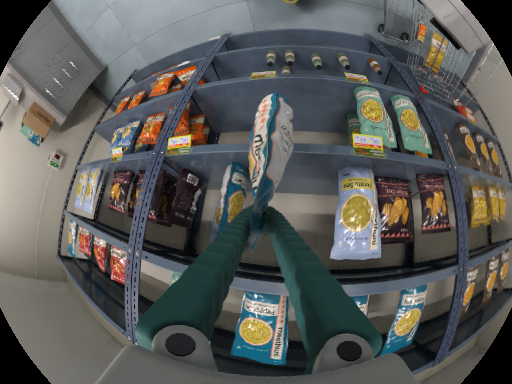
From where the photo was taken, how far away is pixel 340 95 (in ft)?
2.137

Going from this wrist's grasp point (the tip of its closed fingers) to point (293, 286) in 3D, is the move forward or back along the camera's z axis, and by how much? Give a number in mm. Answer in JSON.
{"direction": "back", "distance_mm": 198}

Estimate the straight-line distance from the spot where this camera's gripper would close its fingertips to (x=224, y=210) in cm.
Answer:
24.5

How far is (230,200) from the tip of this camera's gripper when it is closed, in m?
0.262

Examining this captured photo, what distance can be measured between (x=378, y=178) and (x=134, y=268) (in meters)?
0.974

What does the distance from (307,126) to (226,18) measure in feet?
3.919

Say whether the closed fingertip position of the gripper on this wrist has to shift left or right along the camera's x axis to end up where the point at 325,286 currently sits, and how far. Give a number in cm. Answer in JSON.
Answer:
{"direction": "right", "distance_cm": 2.9}

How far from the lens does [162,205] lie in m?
0.841

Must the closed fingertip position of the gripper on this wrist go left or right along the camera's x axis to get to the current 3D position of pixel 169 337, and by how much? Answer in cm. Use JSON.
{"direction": "left", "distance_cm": 3.5}

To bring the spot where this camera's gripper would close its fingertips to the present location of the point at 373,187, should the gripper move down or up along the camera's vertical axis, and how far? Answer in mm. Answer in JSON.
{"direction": "up", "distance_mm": 64}

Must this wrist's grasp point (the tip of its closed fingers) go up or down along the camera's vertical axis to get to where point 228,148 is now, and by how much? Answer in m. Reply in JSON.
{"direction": "up", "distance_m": 0.192}

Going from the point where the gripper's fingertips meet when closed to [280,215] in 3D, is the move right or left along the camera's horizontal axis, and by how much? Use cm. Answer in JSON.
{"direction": "right", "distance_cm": 3.1}

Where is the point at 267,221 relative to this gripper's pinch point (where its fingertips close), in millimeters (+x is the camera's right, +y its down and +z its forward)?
(9, -2, -34)

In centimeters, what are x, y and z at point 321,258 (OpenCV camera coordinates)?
(31.8, 32.3, 73.5)

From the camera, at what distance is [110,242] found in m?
0.519

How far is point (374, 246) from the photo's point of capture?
449 millimetres

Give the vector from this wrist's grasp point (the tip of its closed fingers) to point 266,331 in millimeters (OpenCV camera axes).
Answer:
(22, 368, 85)

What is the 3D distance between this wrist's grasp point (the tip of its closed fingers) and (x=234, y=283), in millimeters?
225

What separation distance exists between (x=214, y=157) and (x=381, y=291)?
0.676 metres

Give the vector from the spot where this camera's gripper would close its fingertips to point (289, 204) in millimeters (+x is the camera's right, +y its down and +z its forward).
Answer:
(163, 16, 557)
